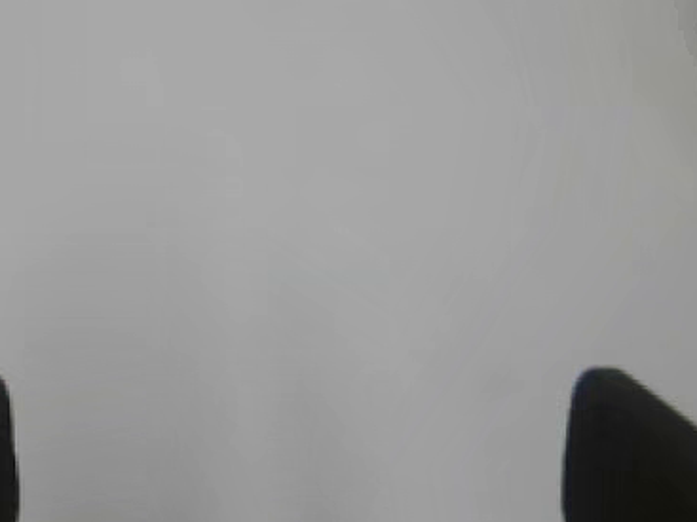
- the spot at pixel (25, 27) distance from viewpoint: 52 cm
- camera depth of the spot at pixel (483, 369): 39 cm
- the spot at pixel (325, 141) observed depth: 46 cm
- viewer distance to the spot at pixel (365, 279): 41 cm
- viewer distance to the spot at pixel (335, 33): 52 cm
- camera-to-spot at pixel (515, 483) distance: 36 cm
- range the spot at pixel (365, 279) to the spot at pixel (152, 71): 18 cm
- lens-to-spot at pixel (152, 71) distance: 49 cm
